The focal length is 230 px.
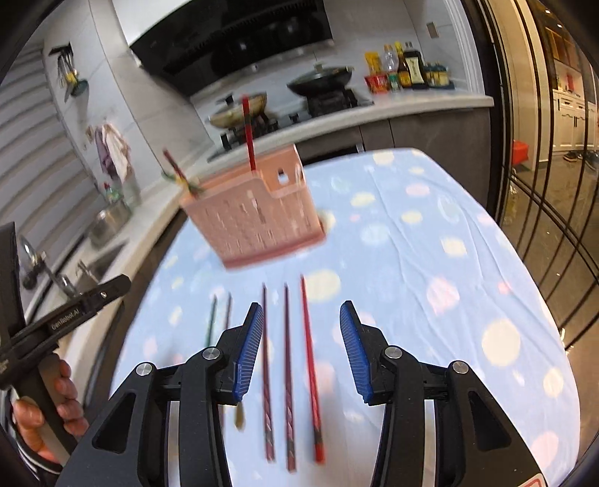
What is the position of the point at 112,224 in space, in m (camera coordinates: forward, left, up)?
(0.740, 0.802, 0.118)

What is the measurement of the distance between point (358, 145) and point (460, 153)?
474 millimetres

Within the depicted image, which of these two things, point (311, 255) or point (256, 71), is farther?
point (256, 71)

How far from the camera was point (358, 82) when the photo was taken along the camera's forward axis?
1.05 m

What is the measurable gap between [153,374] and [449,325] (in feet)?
0.84

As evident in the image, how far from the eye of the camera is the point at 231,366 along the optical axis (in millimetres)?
73

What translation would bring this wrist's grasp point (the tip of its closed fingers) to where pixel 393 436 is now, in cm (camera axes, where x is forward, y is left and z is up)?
(-8.7, -2.3, -1.1)

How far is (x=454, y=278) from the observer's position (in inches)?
9.35

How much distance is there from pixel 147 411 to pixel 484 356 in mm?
263

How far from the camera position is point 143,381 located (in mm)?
56

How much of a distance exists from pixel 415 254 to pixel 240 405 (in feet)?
0.94

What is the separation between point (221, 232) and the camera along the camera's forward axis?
341 millimetres

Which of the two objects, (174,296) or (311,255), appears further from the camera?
(174,296)

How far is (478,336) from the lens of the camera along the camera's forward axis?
0.18 metres

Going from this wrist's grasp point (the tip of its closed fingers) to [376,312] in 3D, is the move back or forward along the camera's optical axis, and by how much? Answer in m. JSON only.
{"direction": "forward", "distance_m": 0.119}

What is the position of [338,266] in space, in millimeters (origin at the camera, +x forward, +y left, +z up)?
(320, -52, -20)

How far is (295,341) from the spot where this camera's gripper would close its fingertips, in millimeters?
145

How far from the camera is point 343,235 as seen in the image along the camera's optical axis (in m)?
0.36

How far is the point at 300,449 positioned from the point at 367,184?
452mm

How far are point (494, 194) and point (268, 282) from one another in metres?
1.25

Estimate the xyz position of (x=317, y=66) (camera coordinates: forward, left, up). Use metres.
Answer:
(0.784, -0.074, 0.822)

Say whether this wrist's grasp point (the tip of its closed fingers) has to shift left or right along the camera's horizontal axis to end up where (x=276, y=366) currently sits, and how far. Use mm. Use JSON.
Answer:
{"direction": "left", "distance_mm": 29}

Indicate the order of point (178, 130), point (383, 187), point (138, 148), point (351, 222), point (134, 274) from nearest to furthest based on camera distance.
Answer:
point (351, 222) < point (383, 187) < point (134, 274) < point (138, 148) < point (178, 130)

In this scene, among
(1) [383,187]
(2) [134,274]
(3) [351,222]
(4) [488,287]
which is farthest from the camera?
(2) [134,274]

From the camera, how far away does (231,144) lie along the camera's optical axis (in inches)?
38.88

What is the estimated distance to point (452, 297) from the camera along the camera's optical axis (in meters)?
0.22

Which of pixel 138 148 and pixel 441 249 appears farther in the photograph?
pixel 138 148
